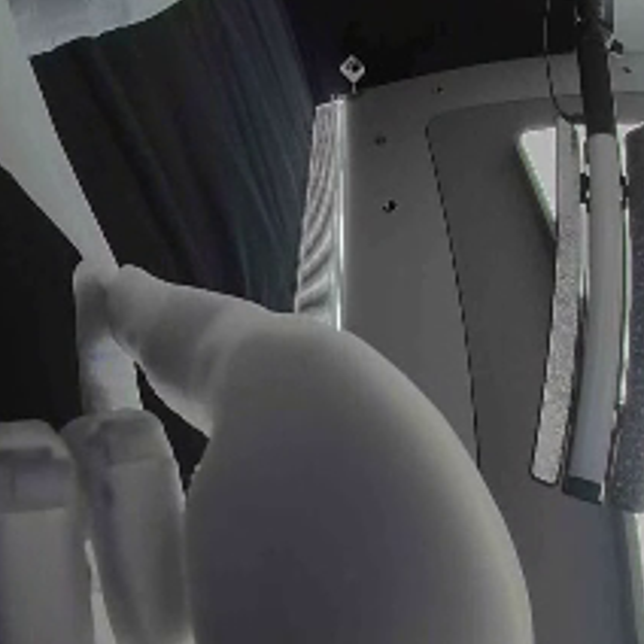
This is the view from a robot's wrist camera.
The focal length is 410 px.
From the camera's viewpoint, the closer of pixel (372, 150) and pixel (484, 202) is pixel (484, 202).
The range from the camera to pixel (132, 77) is 2.6 feet.
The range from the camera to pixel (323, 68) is 9.3 feet.
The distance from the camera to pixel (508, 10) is 7.8 feet.
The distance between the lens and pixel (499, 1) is 7.7 feet.
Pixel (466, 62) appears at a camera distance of 8.8 feet.
